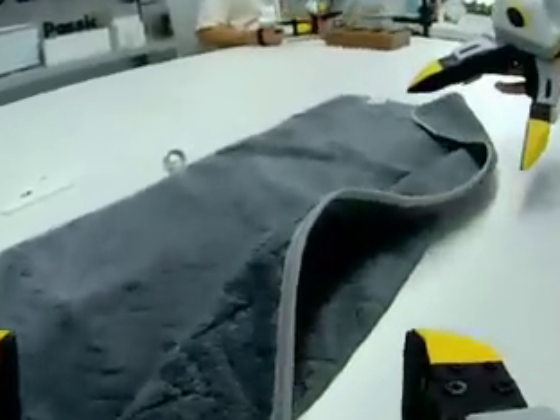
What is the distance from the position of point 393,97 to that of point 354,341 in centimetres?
49.9

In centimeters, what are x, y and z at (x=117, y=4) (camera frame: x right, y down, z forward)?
(-119.7, -157.1, 241.3)

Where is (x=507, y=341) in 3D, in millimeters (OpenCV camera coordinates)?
(123, 71, 167)

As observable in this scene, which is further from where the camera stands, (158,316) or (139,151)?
(139,151)

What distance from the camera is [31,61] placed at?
174.5 centimetres

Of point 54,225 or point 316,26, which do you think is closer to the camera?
point 54,225

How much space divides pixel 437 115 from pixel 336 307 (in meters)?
0.386

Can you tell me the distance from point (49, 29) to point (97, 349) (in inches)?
106.99

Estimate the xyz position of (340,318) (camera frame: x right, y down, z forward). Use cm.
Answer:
(3.3, 5.7, 19.3)

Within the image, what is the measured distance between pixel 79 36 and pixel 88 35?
0.077m

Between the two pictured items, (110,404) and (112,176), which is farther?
(112,176)

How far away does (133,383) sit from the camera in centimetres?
15.1

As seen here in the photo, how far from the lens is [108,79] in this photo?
0.872 m

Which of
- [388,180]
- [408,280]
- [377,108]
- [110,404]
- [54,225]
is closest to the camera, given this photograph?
[110,404]

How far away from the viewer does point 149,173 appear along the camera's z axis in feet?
1.163

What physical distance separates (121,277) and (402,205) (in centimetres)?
18.1

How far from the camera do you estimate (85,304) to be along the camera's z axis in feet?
0.632

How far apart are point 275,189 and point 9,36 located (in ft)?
7.027

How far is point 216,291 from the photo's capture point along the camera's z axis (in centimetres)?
20.9

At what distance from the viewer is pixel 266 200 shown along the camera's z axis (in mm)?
302

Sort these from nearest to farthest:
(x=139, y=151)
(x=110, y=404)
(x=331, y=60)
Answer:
(x=110, y=404) < (x=139, y=151) < (x=331, y=60)

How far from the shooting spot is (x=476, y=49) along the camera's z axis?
35.6cm

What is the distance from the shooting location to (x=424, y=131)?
436 mm
